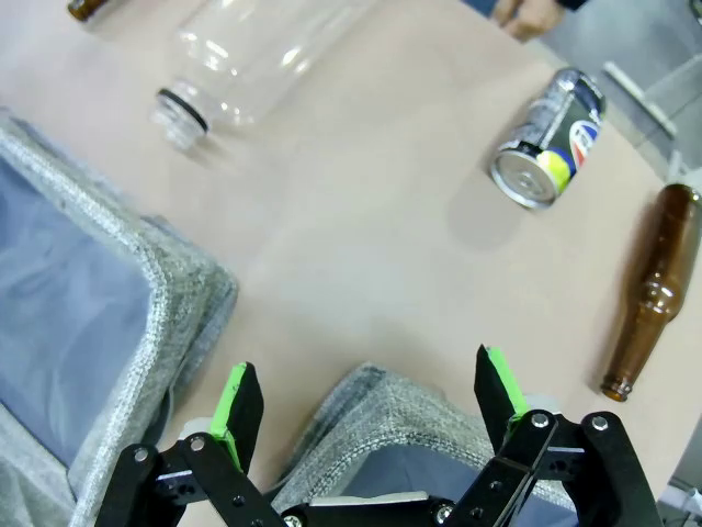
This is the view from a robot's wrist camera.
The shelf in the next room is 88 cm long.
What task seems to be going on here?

The gripper seems to be sorting empty drink containers into fabric bins.

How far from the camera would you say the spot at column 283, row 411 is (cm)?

22.4 cm

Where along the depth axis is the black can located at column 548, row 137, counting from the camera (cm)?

24.0 cm

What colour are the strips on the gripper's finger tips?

Bright green

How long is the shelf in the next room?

The shelf in the next room is 88 cm long.

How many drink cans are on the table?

One

